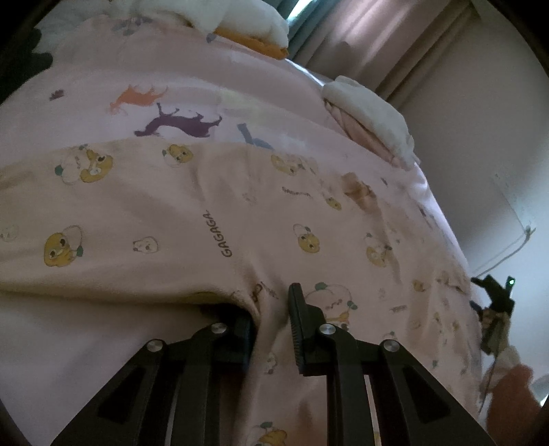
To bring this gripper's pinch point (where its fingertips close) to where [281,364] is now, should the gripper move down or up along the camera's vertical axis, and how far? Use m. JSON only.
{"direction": "down", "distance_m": 0.022}

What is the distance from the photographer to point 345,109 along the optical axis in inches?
15.64

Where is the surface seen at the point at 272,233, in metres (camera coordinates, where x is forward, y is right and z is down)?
(0.136, -0.001, -0.001)

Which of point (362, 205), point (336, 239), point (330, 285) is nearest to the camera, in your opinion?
point (330, 285)

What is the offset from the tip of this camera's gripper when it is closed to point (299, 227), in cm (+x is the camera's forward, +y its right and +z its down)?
(2.3, 1.9, -4.0)

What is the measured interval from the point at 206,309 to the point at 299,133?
28.2cm

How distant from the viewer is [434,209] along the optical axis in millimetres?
611

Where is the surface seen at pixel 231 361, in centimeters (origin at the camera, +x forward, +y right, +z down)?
(6.2, -1.4, 4.3)

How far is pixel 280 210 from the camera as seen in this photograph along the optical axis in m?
0.15

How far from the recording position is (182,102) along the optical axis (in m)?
0.19

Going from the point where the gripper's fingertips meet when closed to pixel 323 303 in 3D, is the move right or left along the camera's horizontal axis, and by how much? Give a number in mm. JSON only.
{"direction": "right", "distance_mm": 29}

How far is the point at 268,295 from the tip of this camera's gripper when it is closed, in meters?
0.03

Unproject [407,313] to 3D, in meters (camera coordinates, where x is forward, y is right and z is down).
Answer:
(0.159, 0.124, 0.072)

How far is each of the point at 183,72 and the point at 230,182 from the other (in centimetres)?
29.3

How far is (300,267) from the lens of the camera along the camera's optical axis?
0.13 meters

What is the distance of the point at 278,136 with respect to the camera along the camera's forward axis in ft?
0.81

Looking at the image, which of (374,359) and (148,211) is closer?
(374,359)

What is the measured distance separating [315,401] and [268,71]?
48.4 centimetres

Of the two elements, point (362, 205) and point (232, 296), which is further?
point (362, 205)

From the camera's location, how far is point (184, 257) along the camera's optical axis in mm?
88

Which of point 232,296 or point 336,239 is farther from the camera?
point 336,239

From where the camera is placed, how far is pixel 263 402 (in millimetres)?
68

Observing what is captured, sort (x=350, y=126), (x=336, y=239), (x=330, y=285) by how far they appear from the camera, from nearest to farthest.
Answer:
(x=330, y=285)
(x=336, y=239)
(x=350, y=126)

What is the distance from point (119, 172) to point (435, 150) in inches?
57.50

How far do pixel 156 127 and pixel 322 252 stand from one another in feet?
0.57

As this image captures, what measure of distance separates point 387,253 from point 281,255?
138 mm

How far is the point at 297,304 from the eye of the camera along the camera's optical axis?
0.09m
